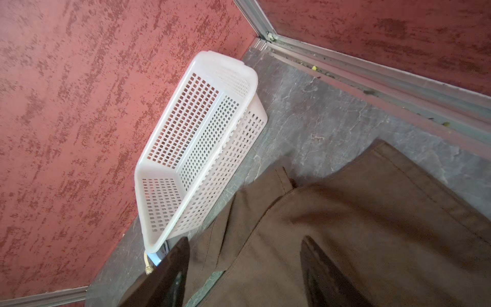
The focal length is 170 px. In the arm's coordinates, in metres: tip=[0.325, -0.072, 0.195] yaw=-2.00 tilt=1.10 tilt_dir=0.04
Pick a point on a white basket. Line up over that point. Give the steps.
White basket: pixel (213, 118)
Where the gripper would land: (334, 242)
Error right in the image ≈ -0.243 m
Error up in the image ≈ 0.280 m
Image right, in the arm's axes = (cos(yaw), sin(yaw)) = (cos(-2.00), sin(-2.00)) = (-0.416, -0.909)
Image up, in the arm's axes = (-sin(yaw), cos(yaw)) = (0.909, -0.416)
Move = error right × image right + error up × image up = -0.243 × (-0.416, -0.909) + 0.280 × (0.909, -0.416) = (0.356, 0.104) m
Goal = tip + move = (0.325, -0.072) + (0.356, 0.104) = (0.681, 0.032) m
Length of the move = √(0.356² + 0.104²) = 0.371 m
Lined up to begin with (within 0.02 m)? 0.371 ≥ 0.02, so no
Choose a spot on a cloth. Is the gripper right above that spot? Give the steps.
Cloth: pixel (403, 237)
Where the gripper would land: (334, 242)
Error right in the image ≈ 0.065 m
Error up in the image ≈ 0.004 m
Image right, in the arm's axes = (cos(yaw), sin(yaw)) = (cos(-2.00), sin(-2.00)) = (-0.416, -0.909)
Image up, in the arm's axes = (-sin(yaw), cos(yaw)) = (0.909, -0.416)
Move = error right × image right + error up × image up = 0.065 × (-0.416, -0.909) + 0.004 × (0.909, -0.416) = (-0.023, -0.061) m
Goal = tip + move = (0.325, -0.072) + (-0.023, -0.061) = (0.302, -0.133) m
Length of the move = √((-0.023)² + (-0.061)²) = 0.065 m
Lined up (within 0.02 m)? 0.065 ≥ 0.02, so no
